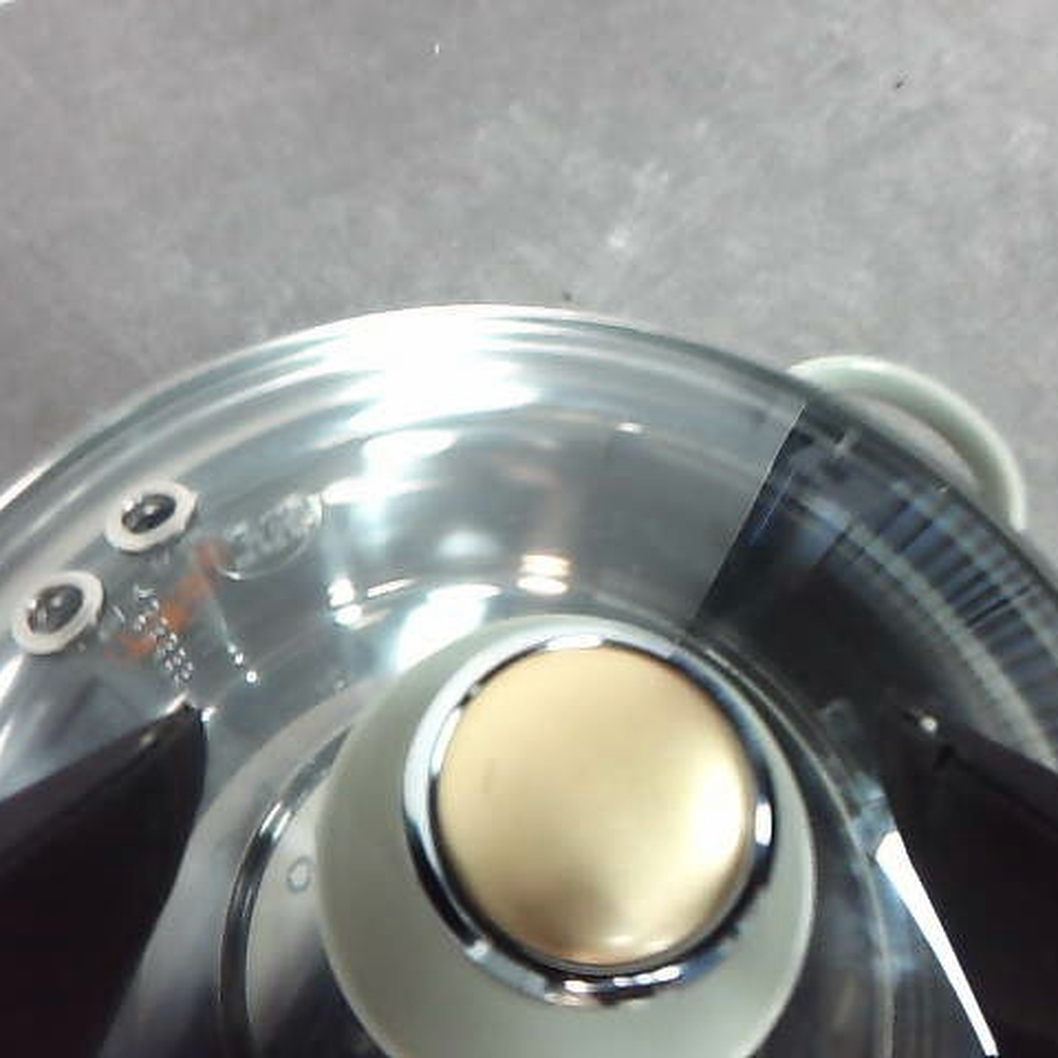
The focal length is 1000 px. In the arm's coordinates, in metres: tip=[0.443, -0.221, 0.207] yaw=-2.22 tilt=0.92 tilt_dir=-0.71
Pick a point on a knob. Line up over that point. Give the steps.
Knob: at (589, 805)
Going straight down, the gripper lands at: (542, 733)
Offset right in the picture: about 0.005 m
Offset up in the picture: about -0.011 m
Picture right, in the arm's axes = (cos(yaw), sin(yaw)) = (cos(-2.22), sin(-2.22)) = (-0.605, -0.797)
Picture up, in the arm's axes = (-sin(yaw), cos(yaw)) = (0.797, -0.605)
Move = offset right * picture right + offset up * picture up = 0.005 * (-0.605, -0.797) + (-0.011) * (0.797, -0.605) = (-0.012, 0.003) m
Goal = tip + move = (0.443, -0.221) + (-0.012, 0.003) = (0.431, -0.218) m
Distance to move = sqrt((-0.012)^2 + 0.003^2) = 0.012 m
Lined up to begin with (within 0.02 m)? 0.012 < 0.02, so yes
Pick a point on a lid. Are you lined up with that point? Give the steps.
Lid: at (483, 461)
Going straight down, the gripper lands at: (542, 733)
Offset right in the picture: about -0.009 m
Offset up in the picture: about 0.088 m
Picture right, in the arm's axes = (cos(yaw), sin(yaw)) = (cos(-2.22), sin(-2.22)) = (-0.605, -0.797)
Picture up, in the arm's axes = (-sin(yaw), cos(yaw)) = (0.797, -0.605)
Move = offset right * picture right + offset up * picture up = -0.009 * (-0.605, -0.797) + 0.088 * (0.797, -0.605) = (0.076, -0.046) m
Goal = tip + move = (0.443, -0.221) + (0.076, -0.046) = (0.519, -0.267) m
Distance to move = sqrt(0.076^2 + (-0.046)^2) = 0.089 m
Lined up (within 0.02 m)? 0.089 >= 0.02, so no
